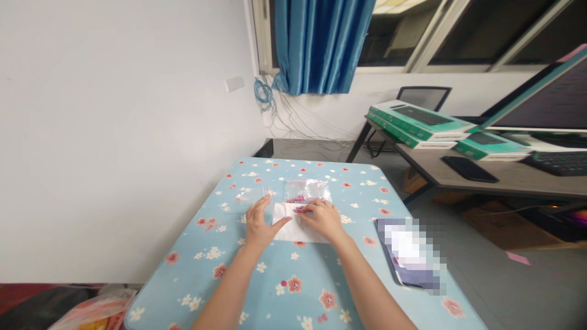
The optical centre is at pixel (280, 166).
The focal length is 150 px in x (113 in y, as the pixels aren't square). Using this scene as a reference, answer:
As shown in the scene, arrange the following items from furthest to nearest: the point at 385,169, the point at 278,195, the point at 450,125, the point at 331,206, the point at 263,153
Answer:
1. the point at 385,169
2. the point at 263,153
3. the point at 450,125
4. the point at 278,195
5. the point at 331,206

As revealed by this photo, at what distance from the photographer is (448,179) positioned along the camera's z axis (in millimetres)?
440

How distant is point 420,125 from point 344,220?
2.111ft

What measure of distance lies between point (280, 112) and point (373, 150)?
130.9 centimetres

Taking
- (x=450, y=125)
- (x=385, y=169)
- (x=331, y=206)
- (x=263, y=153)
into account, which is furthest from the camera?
(x=385, y=169)

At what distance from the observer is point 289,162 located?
625 mm

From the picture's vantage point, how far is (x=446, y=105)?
1.429m

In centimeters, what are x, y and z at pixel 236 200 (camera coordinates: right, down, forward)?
(-13.7, 14.3, 46.0)

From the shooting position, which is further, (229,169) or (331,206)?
(229,169)

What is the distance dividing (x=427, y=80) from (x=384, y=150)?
956 mm

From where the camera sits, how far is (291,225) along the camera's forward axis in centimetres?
38.5

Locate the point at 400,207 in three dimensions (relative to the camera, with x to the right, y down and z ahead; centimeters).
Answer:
(35.0, 16.1, 42.8)

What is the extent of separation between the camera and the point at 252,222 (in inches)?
12.18

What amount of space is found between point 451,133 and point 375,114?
413 millimetres

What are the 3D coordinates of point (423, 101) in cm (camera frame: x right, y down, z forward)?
(146.4, -87.3, 149.8)

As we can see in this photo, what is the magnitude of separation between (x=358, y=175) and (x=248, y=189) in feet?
1.342

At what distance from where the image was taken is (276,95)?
165.9cm

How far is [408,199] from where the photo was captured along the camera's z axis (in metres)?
0.552

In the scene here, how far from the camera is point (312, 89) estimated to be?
1549mm

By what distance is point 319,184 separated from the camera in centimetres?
47.6

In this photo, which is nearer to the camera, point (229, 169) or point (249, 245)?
point (249, 245)

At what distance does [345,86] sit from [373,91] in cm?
36.5
